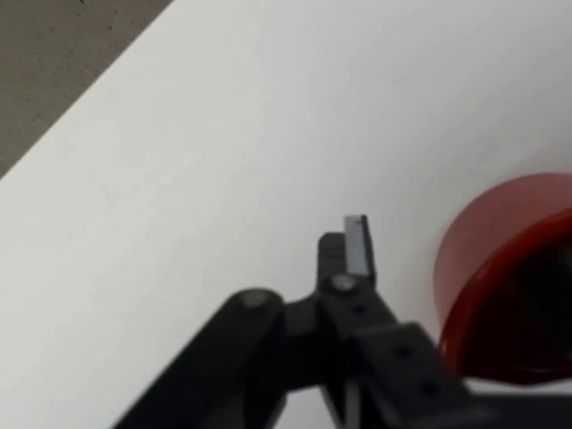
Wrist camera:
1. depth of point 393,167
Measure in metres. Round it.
approximately 0.21m
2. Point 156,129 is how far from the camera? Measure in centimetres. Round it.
approximately 22cm
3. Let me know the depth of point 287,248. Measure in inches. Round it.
approximately 9in
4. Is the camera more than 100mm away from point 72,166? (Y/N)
Y
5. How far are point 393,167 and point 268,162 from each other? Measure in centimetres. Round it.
approximately 5cm
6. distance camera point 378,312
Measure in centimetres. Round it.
approximately 12cm
